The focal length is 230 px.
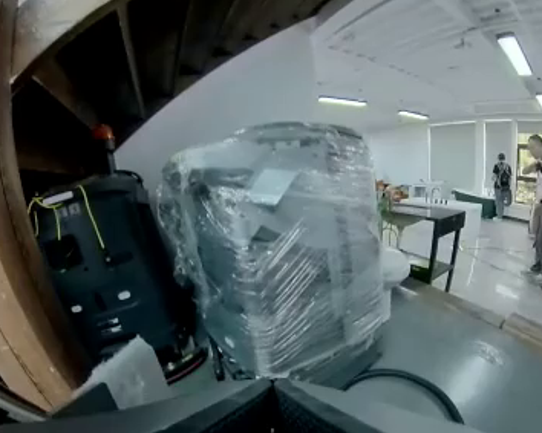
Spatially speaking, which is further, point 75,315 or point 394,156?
point 394,156

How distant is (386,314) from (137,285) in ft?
4.496

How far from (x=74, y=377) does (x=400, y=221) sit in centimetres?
222.5

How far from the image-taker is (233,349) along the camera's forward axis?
2.297 ft

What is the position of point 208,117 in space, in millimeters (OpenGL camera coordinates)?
(-453, 750, -1695)

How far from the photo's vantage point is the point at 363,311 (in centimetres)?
77.8

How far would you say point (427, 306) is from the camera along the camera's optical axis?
1.316 metres

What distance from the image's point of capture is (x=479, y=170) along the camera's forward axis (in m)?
4.324

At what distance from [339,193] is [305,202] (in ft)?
0.433

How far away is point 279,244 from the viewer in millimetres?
585

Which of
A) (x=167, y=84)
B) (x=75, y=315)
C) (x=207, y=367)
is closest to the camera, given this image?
(x=75, y=315)

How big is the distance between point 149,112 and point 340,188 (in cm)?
144.3

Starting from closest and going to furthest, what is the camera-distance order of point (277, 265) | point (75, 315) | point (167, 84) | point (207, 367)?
point (277, 265)
point (75, 315)
point (207, 367)
point (167, 84)

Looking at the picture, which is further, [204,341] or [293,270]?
[204,341]

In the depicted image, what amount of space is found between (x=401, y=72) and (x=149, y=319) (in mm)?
4355

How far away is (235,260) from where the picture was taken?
0.582 m

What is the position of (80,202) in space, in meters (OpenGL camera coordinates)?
(-0.735, 0.086, -0.768)

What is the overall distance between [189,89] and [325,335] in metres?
1.787

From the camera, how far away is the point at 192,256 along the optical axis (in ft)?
2.324

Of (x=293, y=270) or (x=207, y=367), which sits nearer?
(x=293, y=270)

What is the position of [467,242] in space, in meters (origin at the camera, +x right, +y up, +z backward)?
(3.114, -0.270, -3.029)

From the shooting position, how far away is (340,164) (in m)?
0.669

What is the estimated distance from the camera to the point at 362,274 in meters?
0.753
